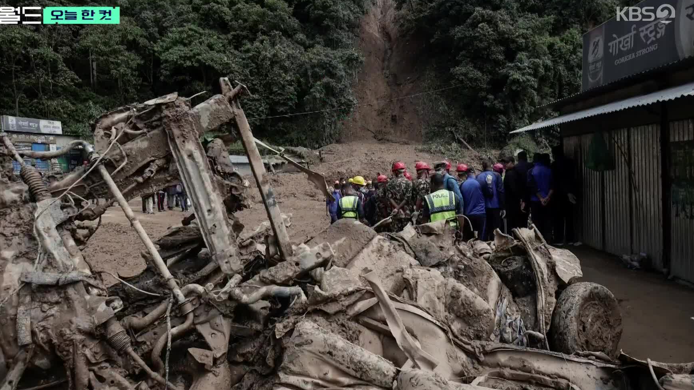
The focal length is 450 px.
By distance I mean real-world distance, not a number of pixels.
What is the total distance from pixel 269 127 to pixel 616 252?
2412cm

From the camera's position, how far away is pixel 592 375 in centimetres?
342

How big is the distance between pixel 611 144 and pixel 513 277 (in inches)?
194

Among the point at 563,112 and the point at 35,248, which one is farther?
the point at 563,112

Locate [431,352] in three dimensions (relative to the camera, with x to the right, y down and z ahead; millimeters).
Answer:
(656, 1226, 3489)

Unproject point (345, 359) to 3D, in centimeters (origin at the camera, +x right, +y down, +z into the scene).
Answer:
(-1, 112, 307)

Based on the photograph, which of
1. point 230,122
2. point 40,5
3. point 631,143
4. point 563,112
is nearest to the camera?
point 230,122

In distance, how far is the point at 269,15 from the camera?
30238 millimetres

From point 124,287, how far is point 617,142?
26.5 feet

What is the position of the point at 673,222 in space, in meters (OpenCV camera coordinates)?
(4.82, 0.41, 6.57)

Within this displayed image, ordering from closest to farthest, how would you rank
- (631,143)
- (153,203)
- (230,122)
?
(230,122)
(631,143)
(153,203)

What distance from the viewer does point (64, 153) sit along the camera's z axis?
11.9ft

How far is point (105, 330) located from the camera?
10.0 feet

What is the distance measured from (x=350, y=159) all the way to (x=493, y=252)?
18226 millimetres

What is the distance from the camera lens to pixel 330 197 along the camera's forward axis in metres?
4.52

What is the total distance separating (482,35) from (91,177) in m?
27.1

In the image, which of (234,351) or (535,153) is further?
(535,153)

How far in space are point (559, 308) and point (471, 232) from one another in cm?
332

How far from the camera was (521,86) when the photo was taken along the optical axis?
86.0 ft

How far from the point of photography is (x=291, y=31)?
30914mm

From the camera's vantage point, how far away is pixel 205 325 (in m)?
3.29

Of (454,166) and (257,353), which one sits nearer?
(257,353)

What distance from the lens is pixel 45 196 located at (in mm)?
3327
